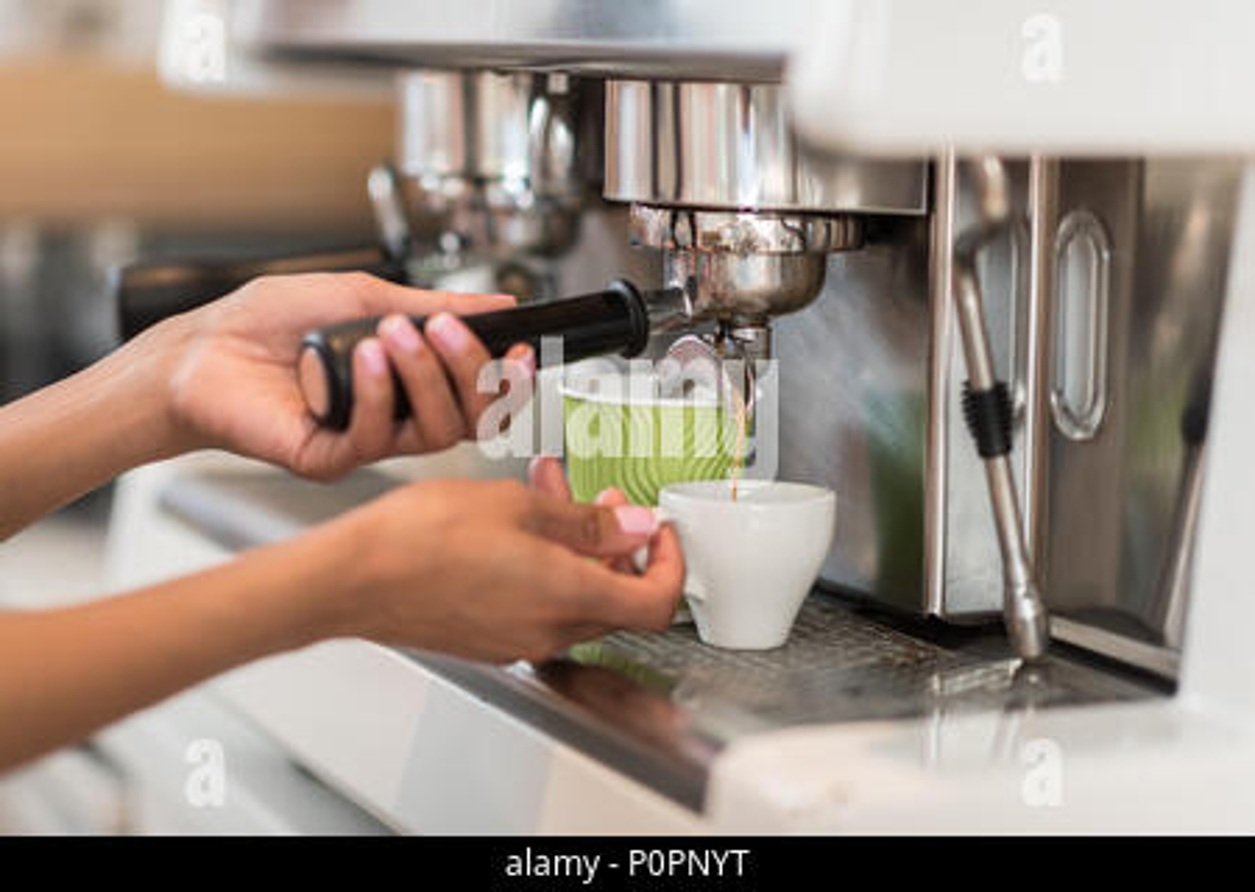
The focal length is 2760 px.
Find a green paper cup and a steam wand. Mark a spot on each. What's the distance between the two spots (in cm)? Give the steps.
Green paper cup: pixel (640, 436), depth ≈ 111.9 cm
Steam wand: pixel (994, 419), depth ≈ 102.6 cm
Offset across the image ≈ 13.1 cm
Depth offset = 111.9 - 102.6 = 9.3 cm
Distance = sqrt(offset across the image^2 + depth offset^2) = sqrt(13.1^2 + 9.3^2) = 16.1 cm
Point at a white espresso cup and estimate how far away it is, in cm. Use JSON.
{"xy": [748, 553], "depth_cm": 103.7}
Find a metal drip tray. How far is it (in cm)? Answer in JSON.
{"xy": [681, 673], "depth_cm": 103.4}
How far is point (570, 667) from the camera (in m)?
1.050
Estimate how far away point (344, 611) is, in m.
0.940
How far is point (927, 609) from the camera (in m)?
1.094
